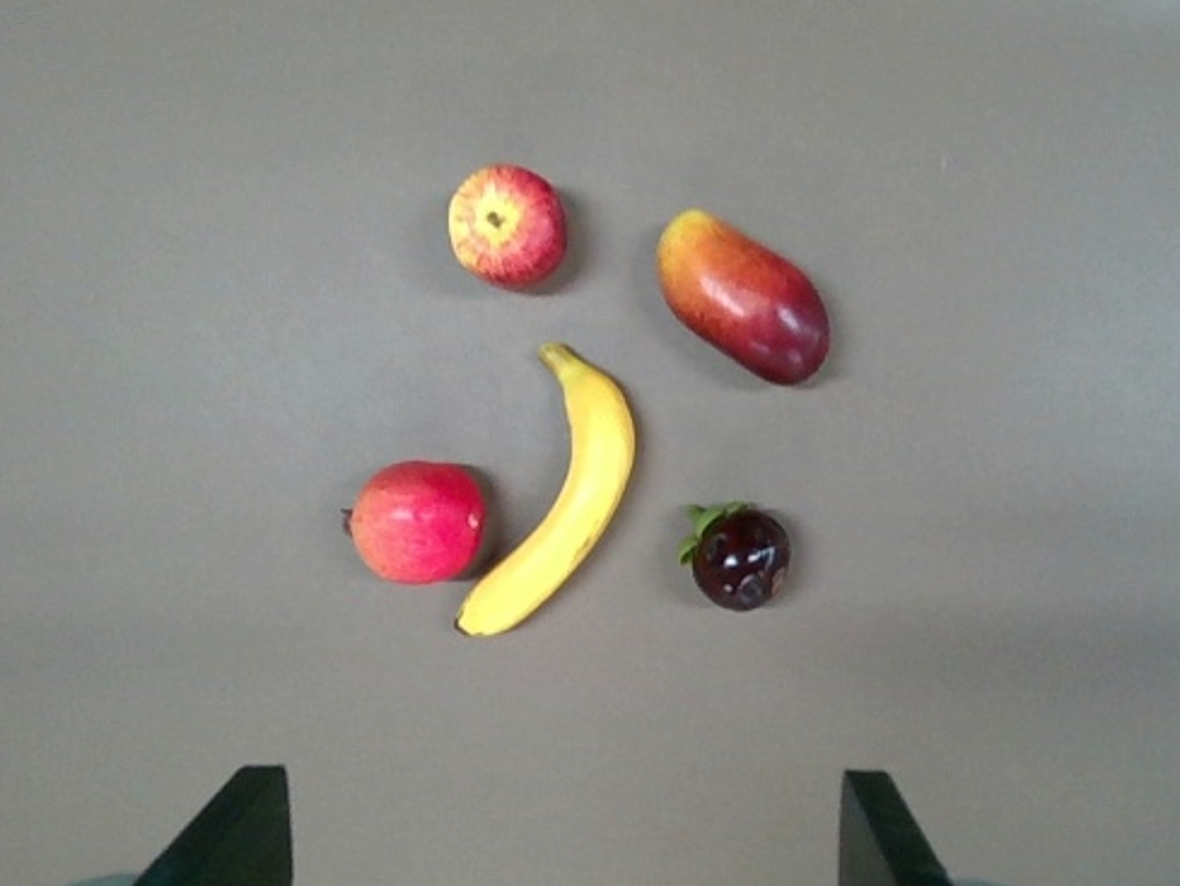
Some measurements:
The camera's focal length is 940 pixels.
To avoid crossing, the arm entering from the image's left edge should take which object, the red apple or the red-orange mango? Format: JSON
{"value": "the red apple"}
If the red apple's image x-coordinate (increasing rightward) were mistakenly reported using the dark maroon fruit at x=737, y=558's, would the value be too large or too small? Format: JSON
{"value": "too large"}
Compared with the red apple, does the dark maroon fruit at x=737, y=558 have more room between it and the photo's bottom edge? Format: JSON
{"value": "no"}
